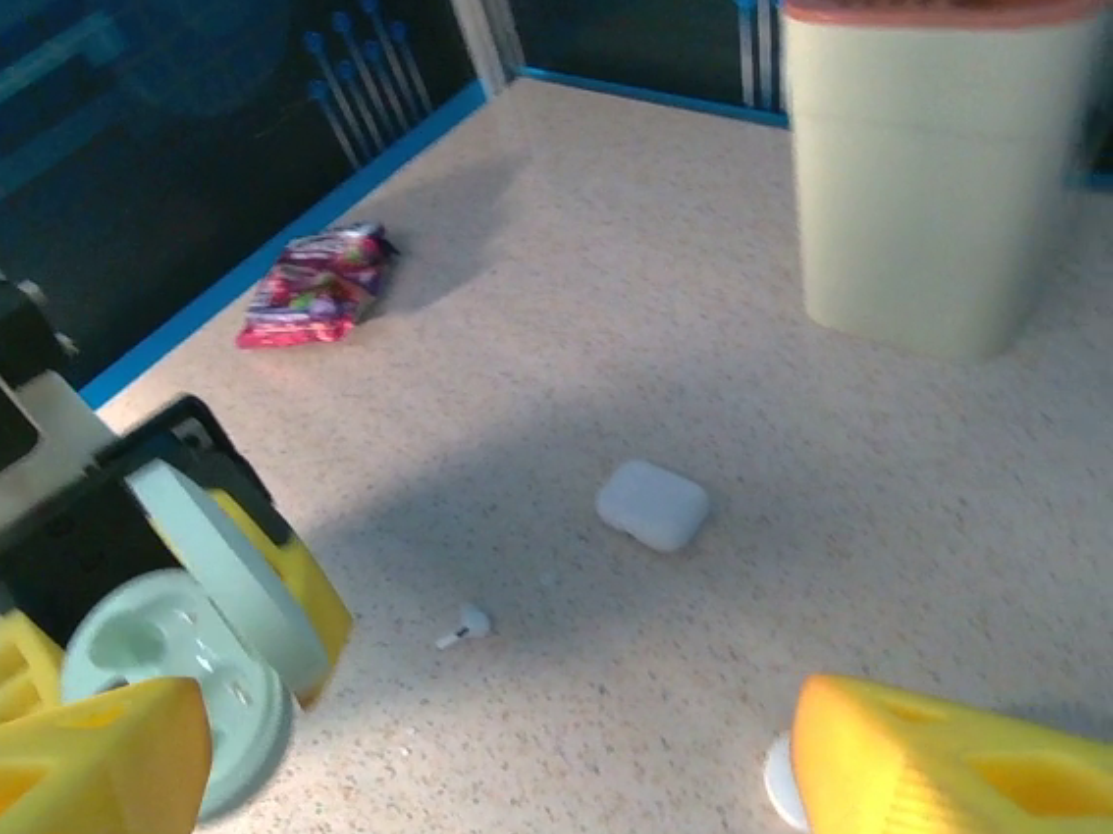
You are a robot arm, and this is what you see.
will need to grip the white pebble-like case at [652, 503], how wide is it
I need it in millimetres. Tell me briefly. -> 56 millimetres wide.
